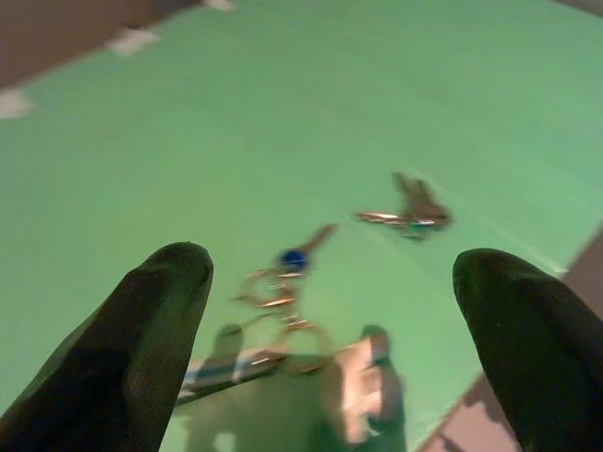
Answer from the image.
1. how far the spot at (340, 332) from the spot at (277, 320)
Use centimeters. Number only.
3
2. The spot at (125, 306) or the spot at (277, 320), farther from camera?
spot at (277, 320)
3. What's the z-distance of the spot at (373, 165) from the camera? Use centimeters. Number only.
26
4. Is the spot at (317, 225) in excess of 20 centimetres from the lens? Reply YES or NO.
YES
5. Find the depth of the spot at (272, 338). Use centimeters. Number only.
20
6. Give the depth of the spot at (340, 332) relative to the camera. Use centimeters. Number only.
20
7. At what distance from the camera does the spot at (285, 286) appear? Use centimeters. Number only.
22
